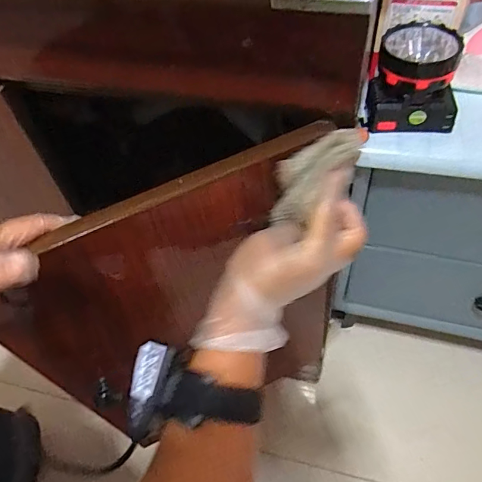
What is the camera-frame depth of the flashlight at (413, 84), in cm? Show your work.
Opposite edges: (413, 21), (412, 132)
Physical size parallel to the image plane: about 11.0 cm
Size in pixels = sqrt((413 - 412)^2 + (132 - 21)^2) = 111 px
Focal length: about 440 px
Distance = focal length * physical size / size in pixels = 440 * 11.0 / 111 = 43.6 cm
